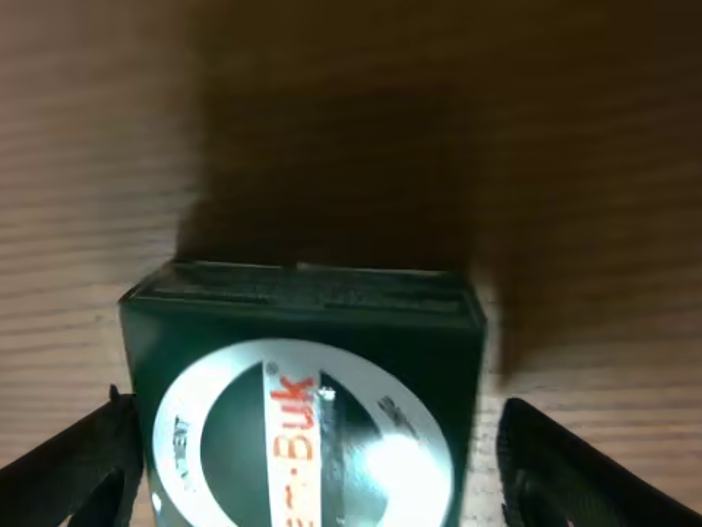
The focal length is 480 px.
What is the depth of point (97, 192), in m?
0.101
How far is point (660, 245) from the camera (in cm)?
8.9
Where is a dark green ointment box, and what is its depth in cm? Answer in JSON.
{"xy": [306, 365], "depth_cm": 7.6}
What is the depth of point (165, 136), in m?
0.094
